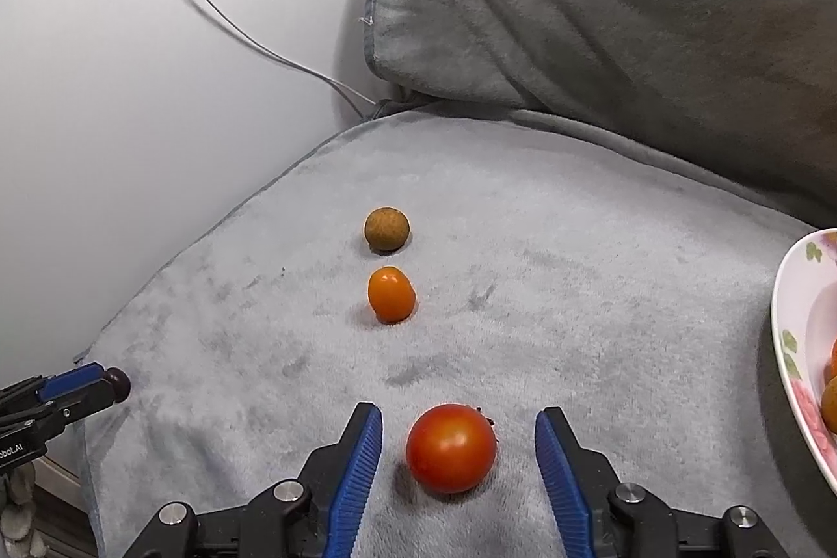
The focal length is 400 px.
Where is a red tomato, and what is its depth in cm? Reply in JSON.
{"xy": [451, 449], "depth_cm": 12.4}
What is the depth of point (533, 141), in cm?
30.3
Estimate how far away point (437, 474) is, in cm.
12.4
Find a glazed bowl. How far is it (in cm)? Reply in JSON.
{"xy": [796, 358], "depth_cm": 11.6}
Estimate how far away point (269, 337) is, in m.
0.212
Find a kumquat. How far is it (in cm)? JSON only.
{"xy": [392, 293], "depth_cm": 19.5}
